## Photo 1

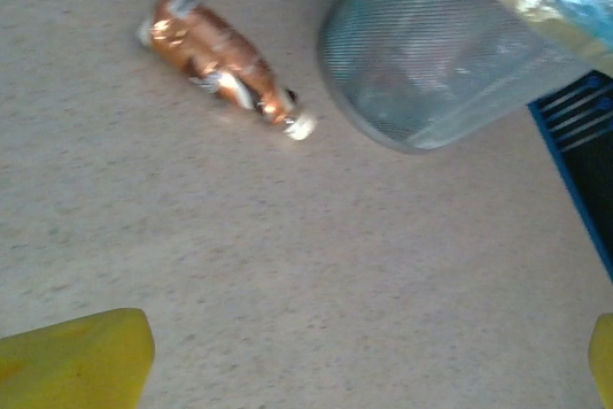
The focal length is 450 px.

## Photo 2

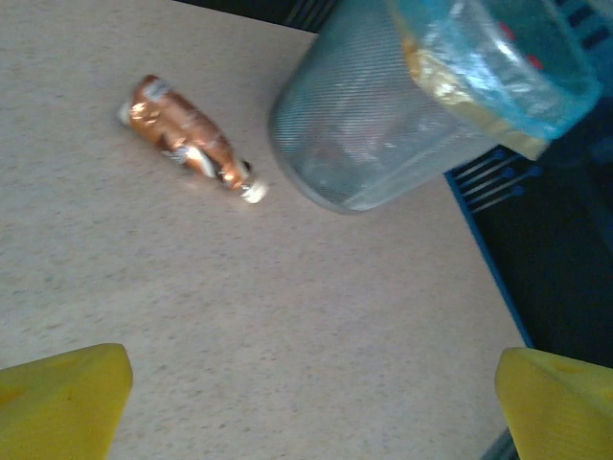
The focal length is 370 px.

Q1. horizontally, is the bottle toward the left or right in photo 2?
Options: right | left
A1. left

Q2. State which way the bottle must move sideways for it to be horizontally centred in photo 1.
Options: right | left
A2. right

